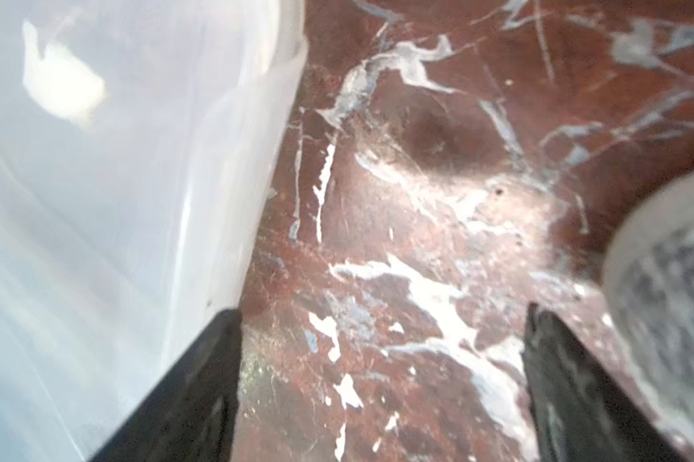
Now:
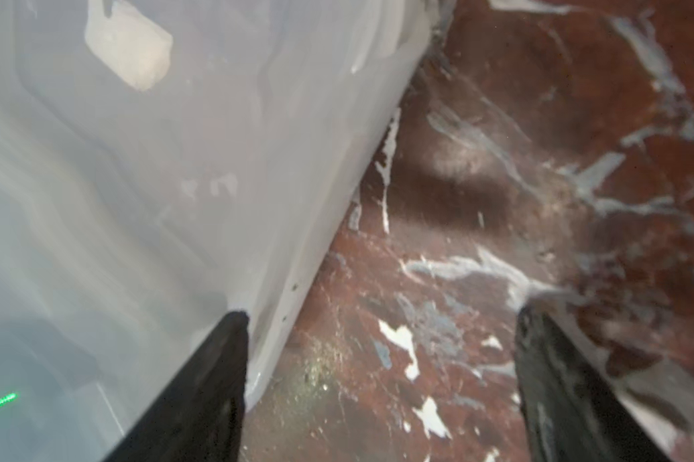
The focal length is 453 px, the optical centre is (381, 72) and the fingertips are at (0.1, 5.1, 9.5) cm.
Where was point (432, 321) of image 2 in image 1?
[351, 312]
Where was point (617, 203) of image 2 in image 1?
[483, 225]
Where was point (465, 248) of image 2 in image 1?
[379, 255]
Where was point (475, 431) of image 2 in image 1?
[382, 400]
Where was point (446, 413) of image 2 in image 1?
[360, 387]
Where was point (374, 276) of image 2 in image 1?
[307, 277]
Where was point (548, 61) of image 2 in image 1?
[440, 123]
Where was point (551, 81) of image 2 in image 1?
[442, 137]
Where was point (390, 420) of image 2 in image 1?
[314, 396]
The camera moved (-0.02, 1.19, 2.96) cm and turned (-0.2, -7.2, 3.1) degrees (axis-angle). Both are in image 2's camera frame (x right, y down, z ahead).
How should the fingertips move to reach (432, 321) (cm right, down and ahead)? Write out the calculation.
Same point in image 1: (351, 312)
Lens distortion: small
Without the rotation = (351, 312) rotated by (0.2, 7.2, -3.1) degrees = (421, 310)
Shift in x = 421 - 432 = -11 px
Pixels from centre = 421 - 381 = 40 px
Depth = (focal length * move right - pixels from centre * move ahead) / shift = (453 * (-0.02) - 40 * 2.96) / (-11) = (-9.06 - 118.4) / (-11) = -127.46 / (-11) = 11.6 cm
Right of the camera: about 1.3 cm
Down from the camera: about 6.0 cm
Offset = (right, down, depth) - fingertips = (1.3, 6.0, 11.6) - (0.1, 5.1, 9.5) = (1.2, 0.9, 2.1) cm
Between the fingers? maybe
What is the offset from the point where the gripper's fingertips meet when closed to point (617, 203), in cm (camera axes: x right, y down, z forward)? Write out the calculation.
Same point in image 1: (483, 225)
Lens distortion: small
Without the rotation = (483, 225) rotated by (0.2, 7.2, -3.1) degrees = (553, 222)
Shift in x = 553 - 617 = -64 px
Pixels from centre = 553 - 381 = 172 px
Depth = (focal length * move right - pixels from centre * move ahead) / shift = (453 * (-0.02) - 172 * 2.96) / (-64) = (-9.06 - 509.12) / (-64) = -518.18 / (-64) = 8.1 cm
Right of the camera = (x - centre x) * depth / focal length = (617 - 381) * 8.1 / 453 = 4.2 cm
Down from the camera = (y - centre y) * depth / focal length = (203 - 72) * 8.1 / 453 = 2.3 cm
Offset = (right, down, depth) - fingertips = (4.2, 2.3, 8.1) - (0.1, 5.1, 9.5) = (4.1, -2.8, -1.4) cm
Between the fingers? no
